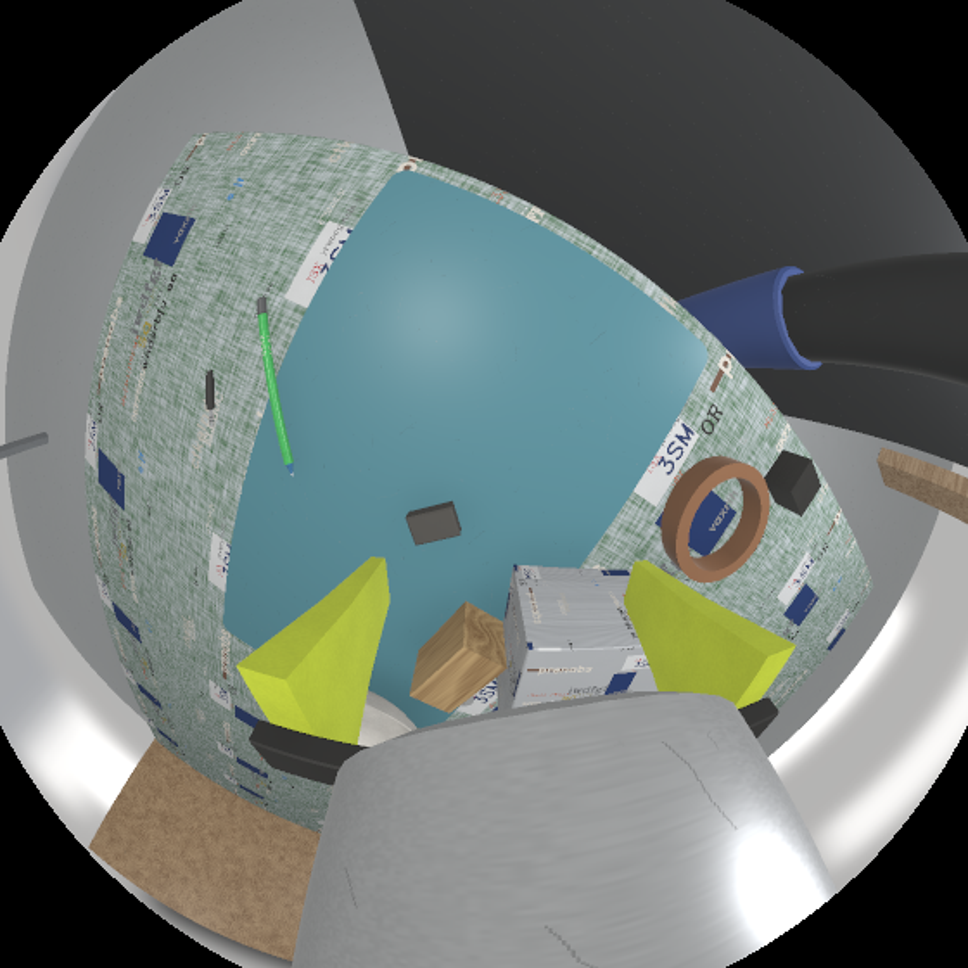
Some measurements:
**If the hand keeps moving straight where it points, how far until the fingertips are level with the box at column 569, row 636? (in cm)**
3.8

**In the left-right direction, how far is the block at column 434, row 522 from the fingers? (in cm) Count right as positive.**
-3.9

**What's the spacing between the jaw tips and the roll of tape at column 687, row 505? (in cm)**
15.9

